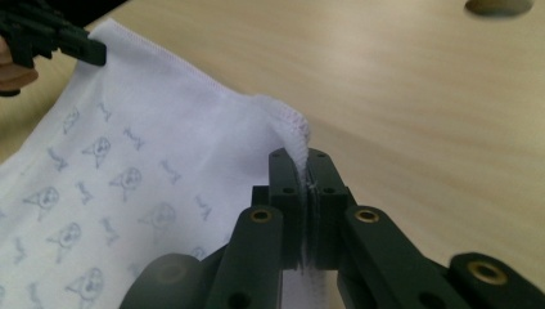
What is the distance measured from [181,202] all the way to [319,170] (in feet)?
0.443

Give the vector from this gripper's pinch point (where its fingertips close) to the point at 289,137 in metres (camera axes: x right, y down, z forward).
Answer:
(-0.001, -0.014, 0.015)

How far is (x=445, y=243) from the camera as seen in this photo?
0.489ft

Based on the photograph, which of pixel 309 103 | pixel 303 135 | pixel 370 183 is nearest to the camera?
pixel 303 135

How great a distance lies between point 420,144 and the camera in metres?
0.188

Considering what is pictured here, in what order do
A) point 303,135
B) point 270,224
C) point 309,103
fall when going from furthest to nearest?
point 309,103
point 303,135
point 270,224

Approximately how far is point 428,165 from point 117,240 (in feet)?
0.723

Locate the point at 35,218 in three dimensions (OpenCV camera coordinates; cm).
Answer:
(-19.6, 5.3, 22.9)

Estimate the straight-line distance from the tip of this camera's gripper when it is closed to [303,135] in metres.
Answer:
0.023

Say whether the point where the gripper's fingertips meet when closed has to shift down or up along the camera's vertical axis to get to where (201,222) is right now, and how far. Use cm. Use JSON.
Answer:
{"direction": "down", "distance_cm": 3.8}

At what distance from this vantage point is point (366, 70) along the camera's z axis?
245mm

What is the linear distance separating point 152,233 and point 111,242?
3.5cm

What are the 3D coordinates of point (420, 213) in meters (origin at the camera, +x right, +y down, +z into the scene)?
(0.087, 0.034, 0.162)

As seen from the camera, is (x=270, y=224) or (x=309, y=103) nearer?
(x=270, y=224)

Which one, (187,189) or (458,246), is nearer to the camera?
(458,246)

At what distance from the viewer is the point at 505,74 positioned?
205 mm

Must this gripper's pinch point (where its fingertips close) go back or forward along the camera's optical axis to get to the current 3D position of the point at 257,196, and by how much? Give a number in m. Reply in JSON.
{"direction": "back", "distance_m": 0.023}

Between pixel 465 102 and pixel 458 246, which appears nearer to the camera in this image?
pixel 458 246

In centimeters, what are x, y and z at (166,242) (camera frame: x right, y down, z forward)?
(-7.1, 5.9, 18.7)

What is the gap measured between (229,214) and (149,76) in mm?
159

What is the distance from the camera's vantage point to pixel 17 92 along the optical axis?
323mm

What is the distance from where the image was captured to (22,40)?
262mm

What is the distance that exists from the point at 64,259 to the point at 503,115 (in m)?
0.324

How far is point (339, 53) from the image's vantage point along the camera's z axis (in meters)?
0.269

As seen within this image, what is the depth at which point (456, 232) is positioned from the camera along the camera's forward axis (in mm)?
151

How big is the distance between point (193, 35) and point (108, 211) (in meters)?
0.257

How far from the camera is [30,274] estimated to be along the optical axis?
202mm
